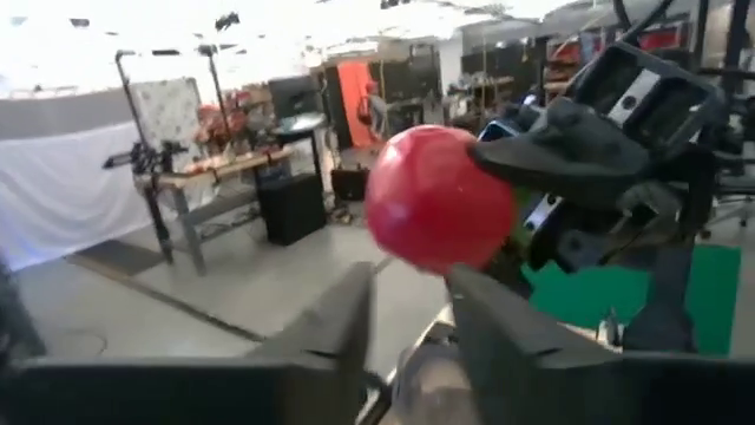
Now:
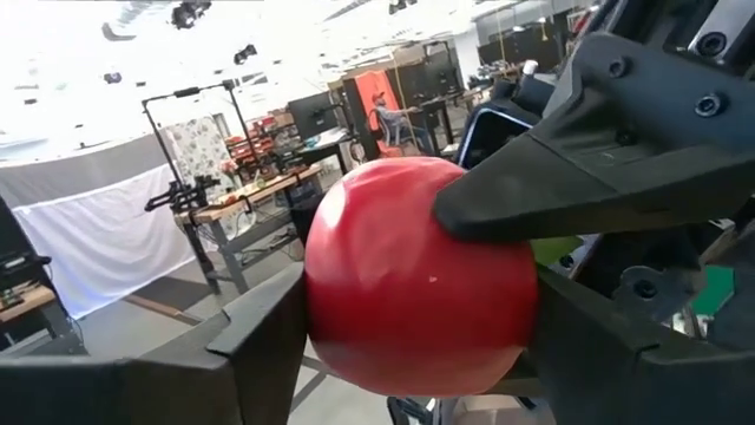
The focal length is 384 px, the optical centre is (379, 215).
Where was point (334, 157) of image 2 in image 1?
[307, 143]
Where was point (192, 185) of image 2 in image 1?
[158, 149]
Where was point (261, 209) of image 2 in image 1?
[226, 184]
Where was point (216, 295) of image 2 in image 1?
[169, 265]
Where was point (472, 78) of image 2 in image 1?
[451, 86]
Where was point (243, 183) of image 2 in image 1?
[211, 155]
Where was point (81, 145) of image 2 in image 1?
[37, 88]
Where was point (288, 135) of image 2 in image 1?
[262, 112]
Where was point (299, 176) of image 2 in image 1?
[270, 156]
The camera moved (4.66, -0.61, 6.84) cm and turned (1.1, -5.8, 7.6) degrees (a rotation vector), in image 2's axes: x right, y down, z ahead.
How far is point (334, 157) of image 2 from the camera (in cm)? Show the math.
Same point in image 1: (307, 143)
Lens distortion: small
Corrected for the turn = (307, 143) rotated by (-1.1, 5.8, -7.6) degrees = (338, 159)
Shift in x = 338 - 334 = 4 px, too small to triangulate
Depth ~ 433.6 cm
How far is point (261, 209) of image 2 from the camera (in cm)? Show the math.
Same point in image 1: (226, 184)
Lens distortion: small
Corrected for the turn = (226, 184) rotated by (-1.1, 5.8, -7.6) degrees = (267, 210)
Shift in x = 267 - 261 = 6 px, too small to triangulate
Depth ~ 395.3 cm
